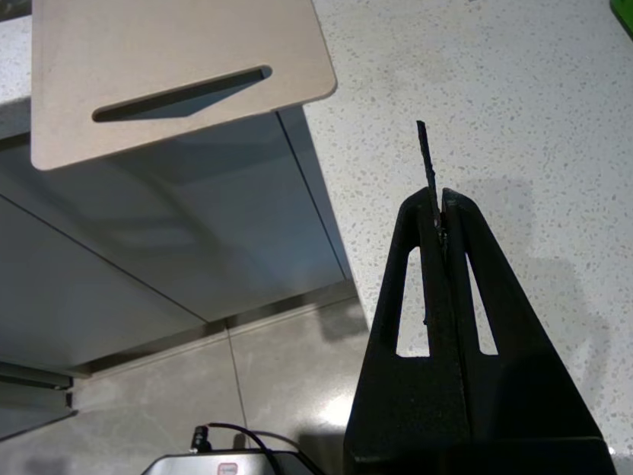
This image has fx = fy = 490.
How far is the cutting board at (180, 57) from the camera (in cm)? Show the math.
True size: about 26.2 cm
Endpoints: (33, 57), (329, 57)
Apparent size = 329 - 33 = 296 px
Depth = focal length * true size / apparent size = 490 * 26.2 / 296 = 43.4 cm
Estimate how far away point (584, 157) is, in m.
0.374
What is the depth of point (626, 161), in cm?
37.0
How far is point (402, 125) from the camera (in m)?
0.392
